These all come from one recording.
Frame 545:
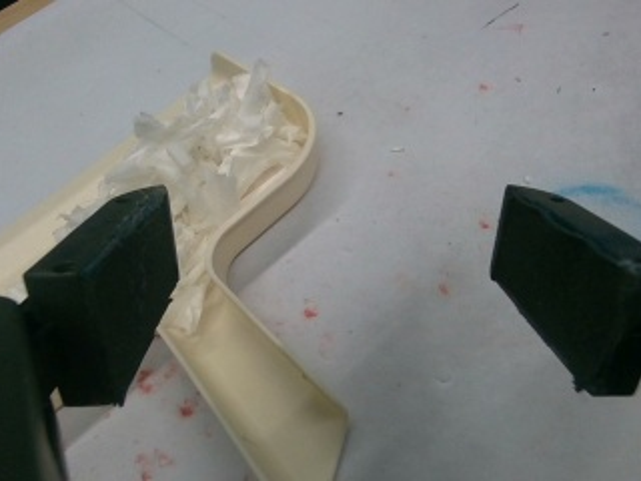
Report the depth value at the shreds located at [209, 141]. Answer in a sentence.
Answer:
From where the picture was taken, the shreds located at [209, 141] are about 0.168 m away.
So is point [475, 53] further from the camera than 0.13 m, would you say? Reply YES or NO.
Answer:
YES.
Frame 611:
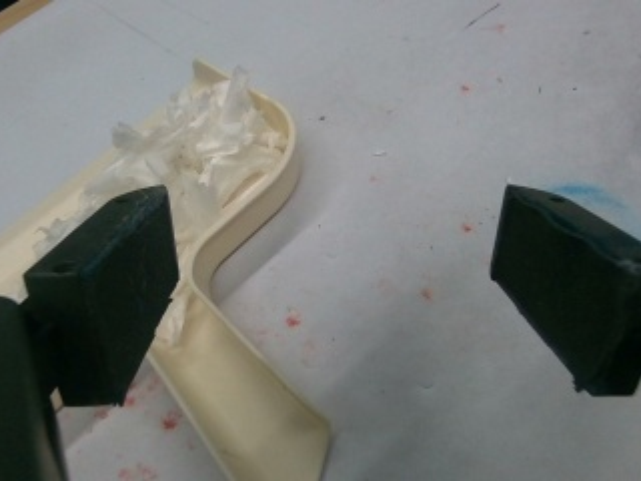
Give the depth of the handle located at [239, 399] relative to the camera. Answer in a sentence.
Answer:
By my estimate, the handle located at [239, 399] is 0.138 m from the camera.
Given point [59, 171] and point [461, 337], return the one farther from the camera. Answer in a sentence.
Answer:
Comparing how far point [59, 171] and point [461, 337] are from the camera, the farther is point [59, 171].
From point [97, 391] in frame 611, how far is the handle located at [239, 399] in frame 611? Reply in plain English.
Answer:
Straight-line distance, point [97, 391] in frame 611 to the handle located at [239, 399] in frame 611: 0.070 m.
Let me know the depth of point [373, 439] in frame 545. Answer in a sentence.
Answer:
The camera is separated from point [373, 439] in frame 545 by 0.125 m.
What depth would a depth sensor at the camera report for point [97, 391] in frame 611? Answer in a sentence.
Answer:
By my estimate, point [97, 391] in frame 611 is 0.074 m from the camera.
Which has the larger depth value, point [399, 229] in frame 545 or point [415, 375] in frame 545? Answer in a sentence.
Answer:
Comparing how far point [399, 229] in frame 545 and point [415, 375] in frame 545 are from the camera, the farther is point [399, 229] in frame 545.
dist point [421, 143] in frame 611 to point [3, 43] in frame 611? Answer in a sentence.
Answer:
Point [421, 143] in frame 611 and point [3, 43] in frame 611 are 0.319 m apart.
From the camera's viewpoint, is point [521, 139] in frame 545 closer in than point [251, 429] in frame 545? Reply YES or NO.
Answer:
NO.
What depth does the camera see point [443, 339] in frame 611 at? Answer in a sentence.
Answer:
Point [443, 339] in frame 611 lies at roughly 0.135 m from the camera.
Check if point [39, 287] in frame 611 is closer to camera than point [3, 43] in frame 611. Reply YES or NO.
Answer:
YES.
